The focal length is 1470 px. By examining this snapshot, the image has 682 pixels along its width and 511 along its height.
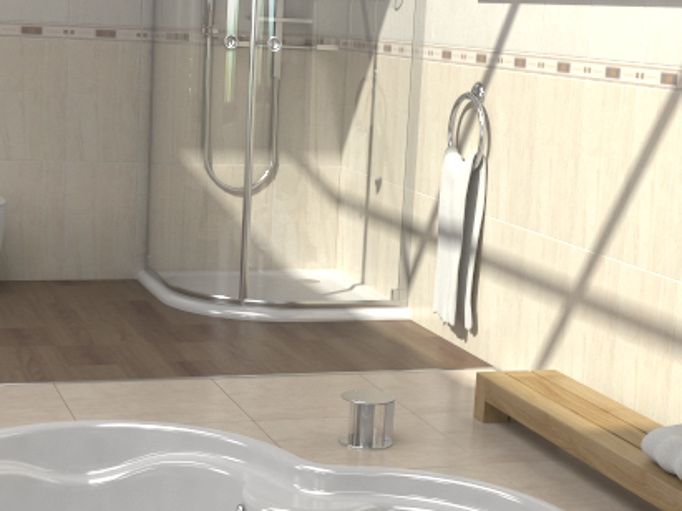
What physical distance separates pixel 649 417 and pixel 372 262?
5.93 ft

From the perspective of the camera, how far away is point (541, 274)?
472 cm

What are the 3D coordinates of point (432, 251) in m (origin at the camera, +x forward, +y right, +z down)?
(5.56, 0.34, -0.02)

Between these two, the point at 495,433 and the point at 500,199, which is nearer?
the point at 495,433

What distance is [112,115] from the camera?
242 inches

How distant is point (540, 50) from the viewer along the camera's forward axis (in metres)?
4.72

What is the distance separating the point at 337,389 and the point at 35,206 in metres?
2.03

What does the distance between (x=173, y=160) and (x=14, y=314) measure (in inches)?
34.6

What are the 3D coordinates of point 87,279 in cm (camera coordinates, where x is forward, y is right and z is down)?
(623, -108, 10)

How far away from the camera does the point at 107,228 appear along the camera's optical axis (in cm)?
623

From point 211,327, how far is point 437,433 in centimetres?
147

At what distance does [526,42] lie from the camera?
4815 millimetres

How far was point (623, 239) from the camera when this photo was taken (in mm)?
4247

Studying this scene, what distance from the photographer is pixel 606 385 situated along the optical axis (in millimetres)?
4336

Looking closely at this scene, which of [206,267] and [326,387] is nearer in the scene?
[326,387]

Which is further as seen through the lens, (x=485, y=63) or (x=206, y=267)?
(x=206, y=267)

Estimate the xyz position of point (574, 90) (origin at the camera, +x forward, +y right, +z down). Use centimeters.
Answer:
(451, 71, -50)

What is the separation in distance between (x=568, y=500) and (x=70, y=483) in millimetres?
1346

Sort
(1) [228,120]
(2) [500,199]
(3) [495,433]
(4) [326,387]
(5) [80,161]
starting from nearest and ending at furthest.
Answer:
(3) [495,433], (4) [326,387], (2) [500,199], (1) [228,120], (5) [80,161]

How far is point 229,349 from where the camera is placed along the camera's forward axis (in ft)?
16.7

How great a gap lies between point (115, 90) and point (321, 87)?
107 cm

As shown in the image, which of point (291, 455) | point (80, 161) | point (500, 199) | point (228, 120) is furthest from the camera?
point (80, 161)

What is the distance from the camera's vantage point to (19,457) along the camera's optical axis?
13.0 feet
